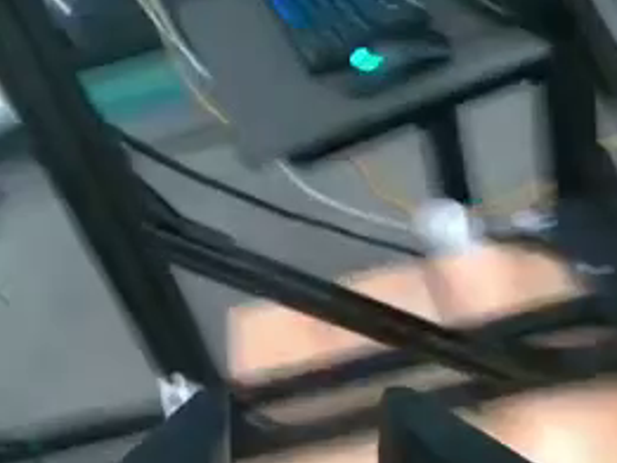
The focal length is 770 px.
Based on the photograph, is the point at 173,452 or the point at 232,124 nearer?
the point at 173,452

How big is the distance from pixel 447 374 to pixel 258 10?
2.595 feet

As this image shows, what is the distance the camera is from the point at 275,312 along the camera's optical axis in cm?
72.4

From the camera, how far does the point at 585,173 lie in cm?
66.2

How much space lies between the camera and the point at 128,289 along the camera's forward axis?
0.50 metres

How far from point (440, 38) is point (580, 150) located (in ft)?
0.95

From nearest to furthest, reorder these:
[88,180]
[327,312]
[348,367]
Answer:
[88,180], [327,312], [348,367]

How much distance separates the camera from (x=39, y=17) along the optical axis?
0.39 meters

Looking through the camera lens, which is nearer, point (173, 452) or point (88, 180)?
point (173, 452)

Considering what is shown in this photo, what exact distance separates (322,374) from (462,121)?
0.38 meters

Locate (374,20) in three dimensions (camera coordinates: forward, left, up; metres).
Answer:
(0.965, -0.078, 0.257)

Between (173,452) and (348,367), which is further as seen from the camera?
(348,367)

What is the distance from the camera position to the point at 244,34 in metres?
1.17

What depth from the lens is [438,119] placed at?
869 millimetres

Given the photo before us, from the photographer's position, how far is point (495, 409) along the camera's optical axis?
0.58 m

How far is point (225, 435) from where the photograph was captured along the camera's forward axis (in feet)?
0.29

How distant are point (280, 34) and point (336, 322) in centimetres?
68.3

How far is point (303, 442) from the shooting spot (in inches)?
23.72

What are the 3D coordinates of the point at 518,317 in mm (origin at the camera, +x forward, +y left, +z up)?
(622, -166, -70)

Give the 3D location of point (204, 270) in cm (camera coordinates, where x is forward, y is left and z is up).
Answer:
(50.5, 7.0, -2.6)

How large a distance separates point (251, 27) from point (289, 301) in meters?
0.75

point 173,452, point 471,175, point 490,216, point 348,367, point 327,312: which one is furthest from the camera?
point 471,175

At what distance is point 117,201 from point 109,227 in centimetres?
1.9
